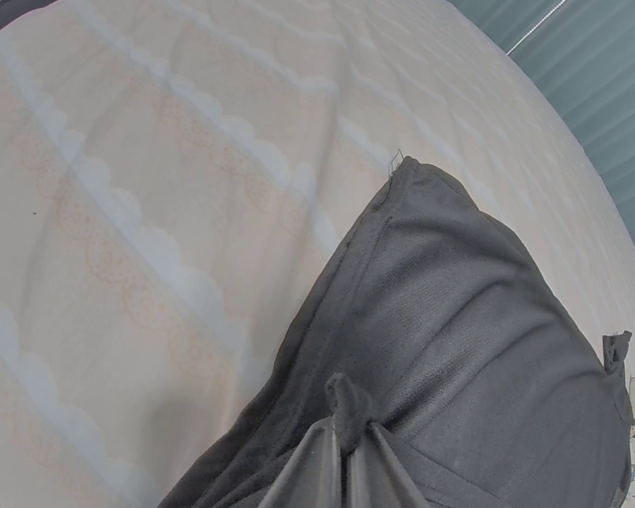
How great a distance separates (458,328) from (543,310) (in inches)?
4.96

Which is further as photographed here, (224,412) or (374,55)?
(374,55)

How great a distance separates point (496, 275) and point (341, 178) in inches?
5.10

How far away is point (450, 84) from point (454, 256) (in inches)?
11.03

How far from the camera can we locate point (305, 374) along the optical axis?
0.104m

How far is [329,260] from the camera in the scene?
0.136 meters

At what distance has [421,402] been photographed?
0.116 m

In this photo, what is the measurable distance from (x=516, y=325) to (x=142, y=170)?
25.7 cm

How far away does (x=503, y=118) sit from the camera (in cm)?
33.2

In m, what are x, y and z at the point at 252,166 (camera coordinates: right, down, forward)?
(-0.035, -0.047, 0.142)

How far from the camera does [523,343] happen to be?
6.32 inches

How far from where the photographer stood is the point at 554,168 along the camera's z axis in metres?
0.367

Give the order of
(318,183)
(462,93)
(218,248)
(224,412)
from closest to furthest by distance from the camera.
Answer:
1. (224,412)
2. (218,248)
3. (318,183)
4. (462,93)

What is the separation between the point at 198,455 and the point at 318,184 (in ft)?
0.469

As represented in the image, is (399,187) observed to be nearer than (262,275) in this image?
No

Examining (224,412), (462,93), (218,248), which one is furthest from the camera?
(462,93)

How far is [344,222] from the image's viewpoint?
0.486 feet

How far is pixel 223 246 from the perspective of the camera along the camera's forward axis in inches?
4.73

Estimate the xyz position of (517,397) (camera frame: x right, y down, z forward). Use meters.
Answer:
(0.143, 0.100, 0.141)

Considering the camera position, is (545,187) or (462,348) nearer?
(462,348)

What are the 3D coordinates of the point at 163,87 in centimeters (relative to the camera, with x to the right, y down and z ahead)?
(-9.8, -10.8, 14.5)

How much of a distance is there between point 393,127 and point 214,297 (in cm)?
18.3

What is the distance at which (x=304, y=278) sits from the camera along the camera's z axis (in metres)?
0.127
